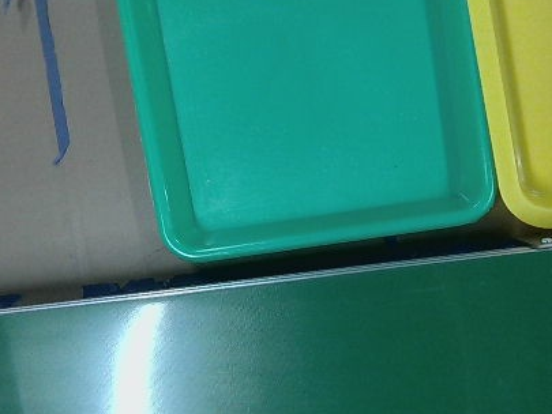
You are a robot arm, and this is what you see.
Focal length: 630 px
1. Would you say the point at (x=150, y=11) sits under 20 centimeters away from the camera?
No.
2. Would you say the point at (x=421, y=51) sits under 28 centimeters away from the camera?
No.
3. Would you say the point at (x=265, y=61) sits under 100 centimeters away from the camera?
Yes.
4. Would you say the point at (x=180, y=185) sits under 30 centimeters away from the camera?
No.
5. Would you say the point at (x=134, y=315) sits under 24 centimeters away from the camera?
No.
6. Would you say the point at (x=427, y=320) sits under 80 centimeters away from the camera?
Yes.
